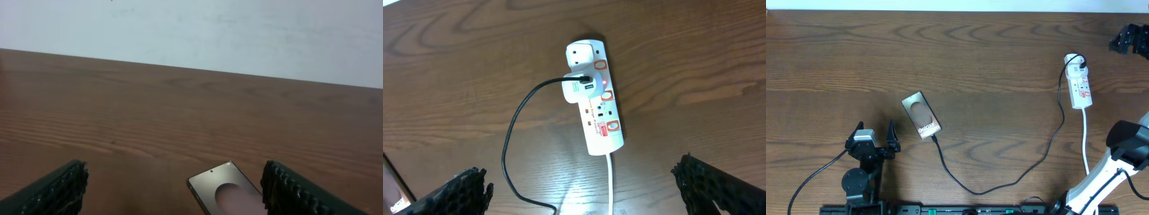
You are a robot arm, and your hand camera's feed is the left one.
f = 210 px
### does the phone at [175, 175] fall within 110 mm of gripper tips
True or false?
False

